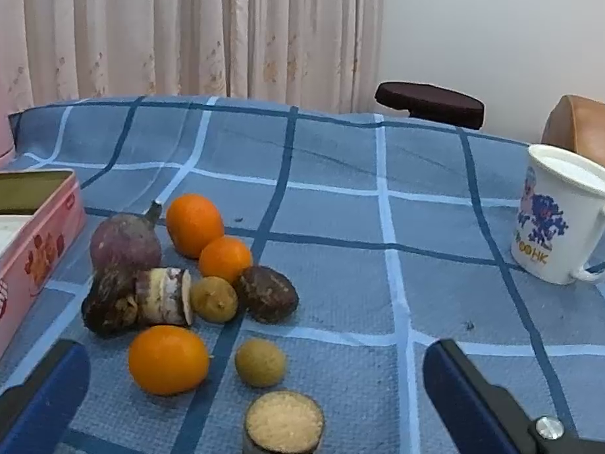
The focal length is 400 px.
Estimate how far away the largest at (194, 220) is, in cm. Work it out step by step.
Physical size ~ 4.0 cm
Edge pixels: (172, 242), (212, 203)
Size in the image = sqrt((212 - 172)**2 + (242 - 203)**2) = 56 px
Depth = focal length * physical size / size in the image = 400 * 4.0 / 56 = 28.6 cm
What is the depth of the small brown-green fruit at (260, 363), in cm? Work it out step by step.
Physical size ~ 2.7 cm
Edge pixels: (234, 363), (288, 363)
Size in the image = 288 - 234 = 54 px
Depth = focal length * physical size / size in the image = 400 * 2.7 / 54 = 20.0 cm
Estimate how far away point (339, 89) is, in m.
2.214
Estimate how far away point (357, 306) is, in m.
0.252
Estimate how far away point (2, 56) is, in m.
0.906
